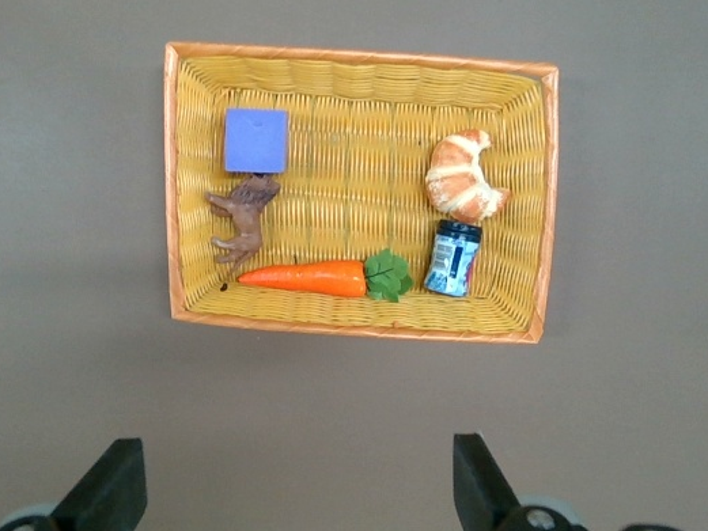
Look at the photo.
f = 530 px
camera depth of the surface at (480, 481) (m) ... 0.125
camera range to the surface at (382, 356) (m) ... 0.607
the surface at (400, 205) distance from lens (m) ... 0.585
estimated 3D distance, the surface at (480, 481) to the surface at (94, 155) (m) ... 0.573
